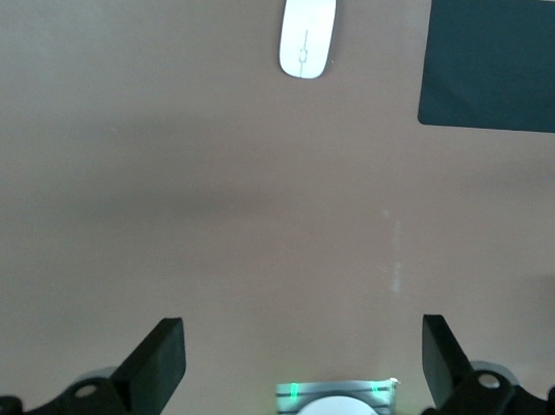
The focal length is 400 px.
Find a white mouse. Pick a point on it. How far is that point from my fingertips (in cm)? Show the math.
Where the fingertips would meet: at (305, 323), depth ≈ 16.4 cm
White mouse: at (310, 10), depth ≈ 47.5 cm
Forward = object depth − fingertip depth = 47.5 − 16.4 = 31.1 cm
Right of the fingertips ≈ -1.4 cm
Down from the fingertips ≈ -25.3 cm
Total distance = √(forward² + right² + down²) = √(31.1² + (-1.4)² + (-25.3)²) = 40.1 cm
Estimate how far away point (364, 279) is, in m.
0.599
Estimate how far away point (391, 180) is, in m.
0.553
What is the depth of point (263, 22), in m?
0.485
